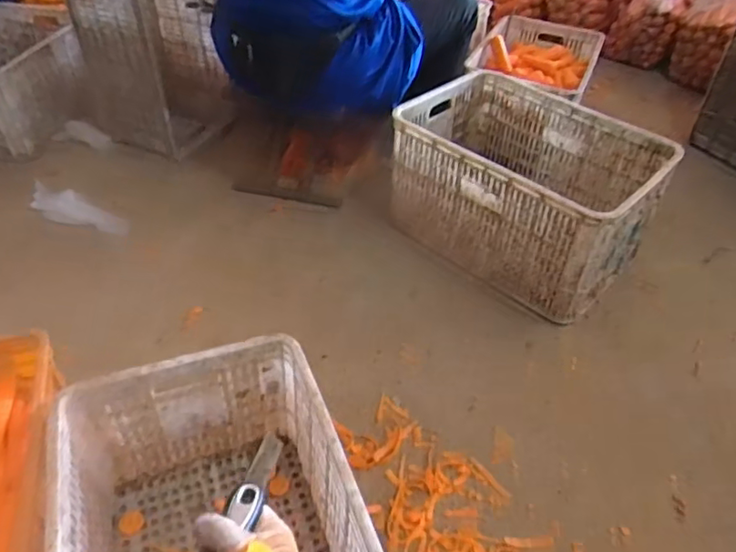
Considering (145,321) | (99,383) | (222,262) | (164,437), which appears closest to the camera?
(99,383)

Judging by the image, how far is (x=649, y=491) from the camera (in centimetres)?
99.1

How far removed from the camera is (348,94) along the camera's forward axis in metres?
1.379

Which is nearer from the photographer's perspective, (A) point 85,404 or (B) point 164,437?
(A) point 85,404

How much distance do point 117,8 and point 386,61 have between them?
0.670 meters

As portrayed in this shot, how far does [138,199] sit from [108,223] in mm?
100

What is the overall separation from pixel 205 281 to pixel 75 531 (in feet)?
2.240

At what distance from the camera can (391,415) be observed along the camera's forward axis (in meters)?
1.110

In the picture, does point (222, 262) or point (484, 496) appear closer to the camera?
point (484, 496)

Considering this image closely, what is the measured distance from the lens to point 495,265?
51.63 inches

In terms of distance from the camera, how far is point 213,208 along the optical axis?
152.3 centimetres

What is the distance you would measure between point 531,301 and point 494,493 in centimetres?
44.9

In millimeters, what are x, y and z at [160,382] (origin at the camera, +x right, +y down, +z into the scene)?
(-302, 155, 859)

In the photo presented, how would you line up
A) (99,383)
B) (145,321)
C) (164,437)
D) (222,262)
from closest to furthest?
(99,383) < (164,437) < (145,321) < (222,262)

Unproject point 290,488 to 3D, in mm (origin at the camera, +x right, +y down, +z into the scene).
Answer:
(-132, 362, 992)

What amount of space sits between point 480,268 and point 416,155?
0.991 ft

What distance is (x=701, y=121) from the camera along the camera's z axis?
60.93 inches

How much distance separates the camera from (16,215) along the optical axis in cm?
147.6

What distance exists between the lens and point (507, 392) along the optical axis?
116.8 cm

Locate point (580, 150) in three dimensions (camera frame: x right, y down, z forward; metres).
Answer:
(0.505, -0.297, 1.352)

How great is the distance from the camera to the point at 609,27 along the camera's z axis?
201.9 cm

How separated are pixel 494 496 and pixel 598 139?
2.741 feet

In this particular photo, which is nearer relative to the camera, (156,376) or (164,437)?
(156,376)
